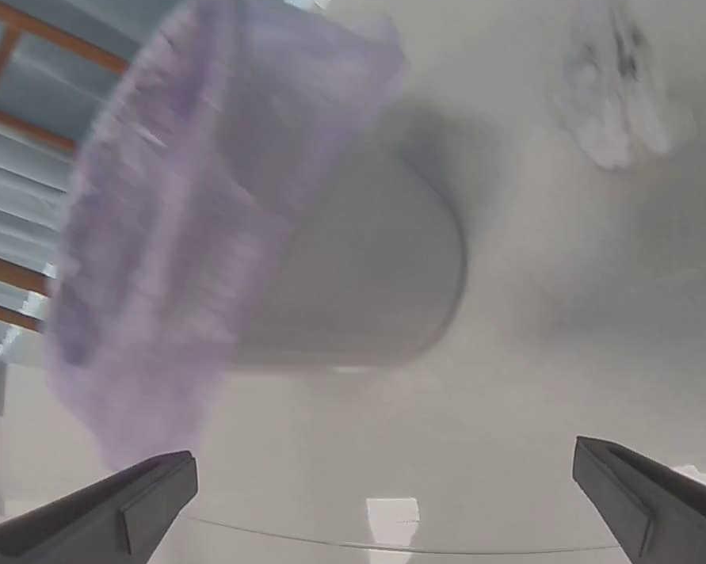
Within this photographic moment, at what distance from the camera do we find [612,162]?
0.799 feet

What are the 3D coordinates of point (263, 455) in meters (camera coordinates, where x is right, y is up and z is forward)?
(-0.101, -0.193, 0.438)

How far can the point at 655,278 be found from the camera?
22.6 cm

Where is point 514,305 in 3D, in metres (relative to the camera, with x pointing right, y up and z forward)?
(0.120, -0.018, 0.293)

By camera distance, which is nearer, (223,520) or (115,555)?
(115,555)

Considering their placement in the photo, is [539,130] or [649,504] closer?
[649,504]

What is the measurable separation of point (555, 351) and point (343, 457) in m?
0.216

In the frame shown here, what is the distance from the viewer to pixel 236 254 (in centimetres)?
16.8

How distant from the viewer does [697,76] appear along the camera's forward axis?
0.712 ft

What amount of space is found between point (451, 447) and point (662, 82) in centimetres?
30.7

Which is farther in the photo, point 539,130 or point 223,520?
point 223,520

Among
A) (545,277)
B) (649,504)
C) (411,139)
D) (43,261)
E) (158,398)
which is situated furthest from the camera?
(43,261)

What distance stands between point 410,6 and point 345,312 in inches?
16.51

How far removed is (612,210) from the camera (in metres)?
0.254

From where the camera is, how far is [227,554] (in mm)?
444

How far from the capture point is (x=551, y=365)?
0.870 ft

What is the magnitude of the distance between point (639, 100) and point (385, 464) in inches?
13.32

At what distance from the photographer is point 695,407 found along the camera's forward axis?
19.5 centimetres

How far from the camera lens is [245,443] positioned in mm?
460

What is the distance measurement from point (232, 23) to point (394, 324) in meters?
0.204

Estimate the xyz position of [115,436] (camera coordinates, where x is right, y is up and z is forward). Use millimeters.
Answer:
(-110, -71, 171)

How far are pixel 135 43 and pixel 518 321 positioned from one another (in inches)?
30.19

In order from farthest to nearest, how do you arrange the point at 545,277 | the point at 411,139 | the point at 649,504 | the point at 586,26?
the point at 411,139 → the point at 545,277 → the point at 586,26 → the point at 649,504
